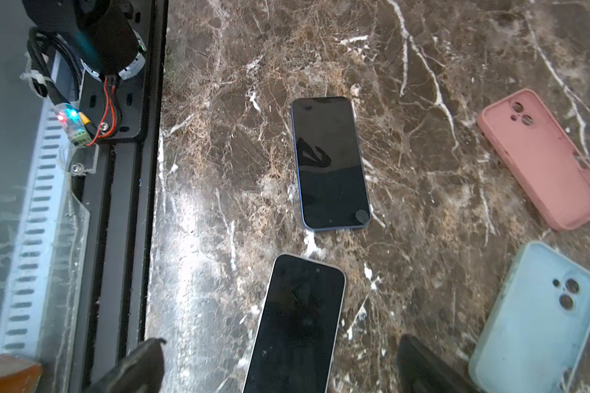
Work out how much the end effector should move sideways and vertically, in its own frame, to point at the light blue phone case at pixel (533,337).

The alignment correction needed for the light blue phone case at pixel (533,337) in the tool frame is 24.4 centimetres to the right and 11.6 centimetres down.

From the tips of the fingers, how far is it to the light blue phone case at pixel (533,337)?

Distance from the claw tips to the light blue phone case is estimated at 28.5 centimetres.

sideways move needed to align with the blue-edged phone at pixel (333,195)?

Compared with the fingertips, the blue-edged phone at pixel (333,195) sits off to the side by 6.0 centimetres to the right.

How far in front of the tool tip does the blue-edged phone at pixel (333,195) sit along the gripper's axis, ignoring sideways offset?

Along the gripper's pointing direction, the blue-edged phone at pixel (333,195) lies ahead of the fingertips by 17.3 centimetres.

